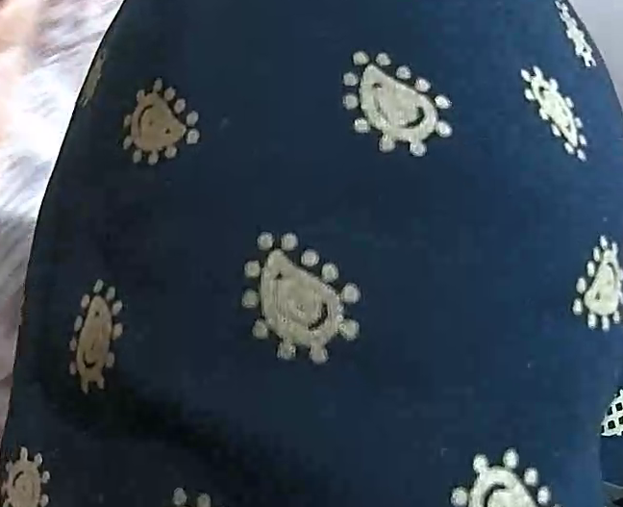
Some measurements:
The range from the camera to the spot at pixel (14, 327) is 24.4 cm.
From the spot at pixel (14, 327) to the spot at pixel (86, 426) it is 20.4 cm.
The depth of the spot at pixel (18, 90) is 27.6 cm.
